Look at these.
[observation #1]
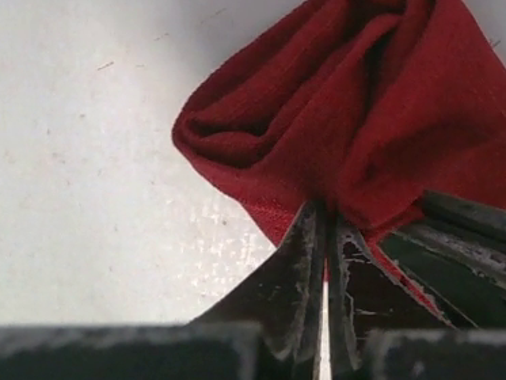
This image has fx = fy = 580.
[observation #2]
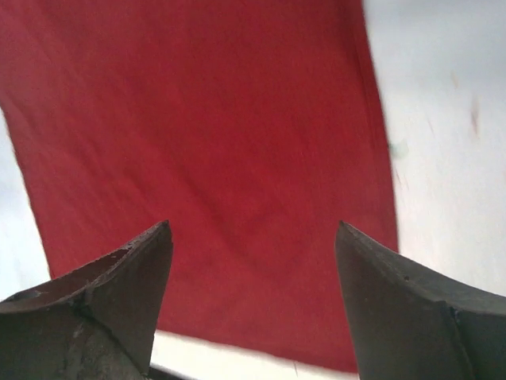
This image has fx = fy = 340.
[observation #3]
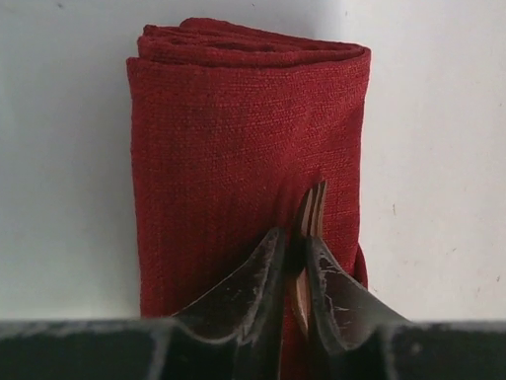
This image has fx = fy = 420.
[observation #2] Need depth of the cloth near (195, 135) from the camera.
30.2 centimetres.
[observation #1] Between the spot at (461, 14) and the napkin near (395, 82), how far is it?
2.8 centimetres.
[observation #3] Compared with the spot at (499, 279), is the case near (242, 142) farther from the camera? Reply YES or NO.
NO.
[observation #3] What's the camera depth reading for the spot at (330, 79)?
13.2 centimetres.
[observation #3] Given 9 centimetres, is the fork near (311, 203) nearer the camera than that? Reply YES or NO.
NO.
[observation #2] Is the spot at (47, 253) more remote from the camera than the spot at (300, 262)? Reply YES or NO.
YES.
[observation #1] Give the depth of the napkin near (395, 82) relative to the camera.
13.3 centimetres.
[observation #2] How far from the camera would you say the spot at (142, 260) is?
10.9 centimetres.
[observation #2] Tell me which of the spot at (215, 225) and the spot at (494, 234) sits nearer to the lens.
The spot at (494, 234).
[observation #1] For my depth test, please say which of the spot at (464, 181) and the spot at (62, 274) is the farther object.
The spot at (62, 274).
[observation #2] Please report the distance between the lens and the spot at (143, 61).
31.4 centimetres.
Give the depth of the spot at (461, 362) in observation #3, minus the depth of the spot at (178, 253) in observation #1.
-18.3 centimetres.
